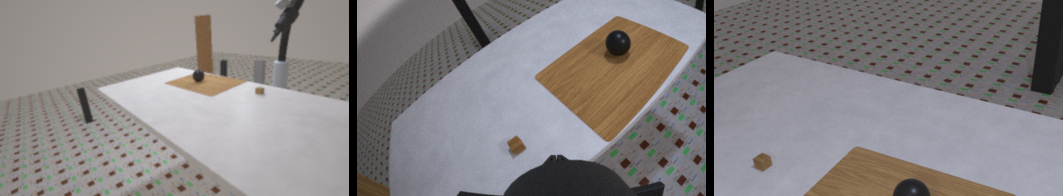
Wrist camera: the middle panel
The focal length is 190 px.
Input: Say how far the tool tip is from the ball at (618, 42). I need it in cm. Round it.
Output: Distance is 37cm.
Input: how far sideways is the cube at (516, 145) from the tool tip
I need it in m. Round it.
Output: Just about 0.07m left.
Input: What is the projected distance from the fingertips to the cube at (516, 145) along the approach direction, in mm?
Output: 223mm from the fingertips.
